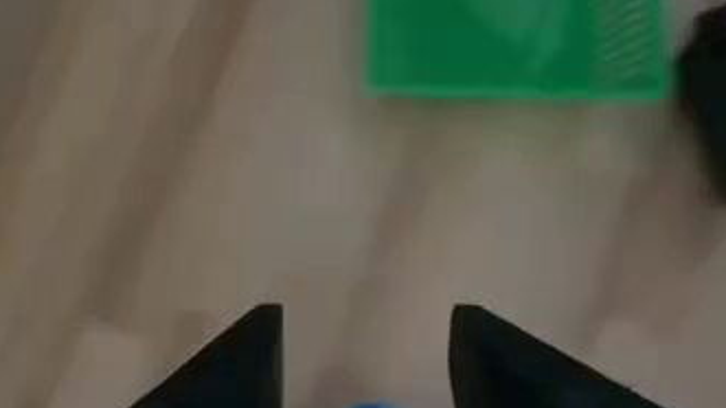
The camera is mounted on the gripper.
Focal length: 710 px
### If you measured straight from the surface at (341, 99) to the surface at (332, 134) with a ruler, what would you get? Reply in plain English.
About 0.021 meters apart.

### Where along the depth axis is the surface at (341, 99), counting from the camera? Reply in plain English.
Estimated at 0.407 meters.

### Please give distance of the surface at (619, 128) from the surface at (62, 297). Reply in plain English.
Around 0.331 meters.

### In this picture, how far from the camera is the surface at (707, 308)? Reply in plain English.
0.419 meters or so.

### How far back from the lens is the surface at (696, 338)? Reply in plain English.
Roughly 0.417 meters from the viewpoint.

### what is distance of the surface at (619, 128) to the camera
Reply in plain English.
About 0.423 meters from the camera.

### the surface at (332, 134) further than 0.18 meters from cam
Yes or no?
Yes

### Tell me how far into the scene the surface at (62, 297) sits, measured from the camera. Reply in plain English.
Roughly 0.380 meters.

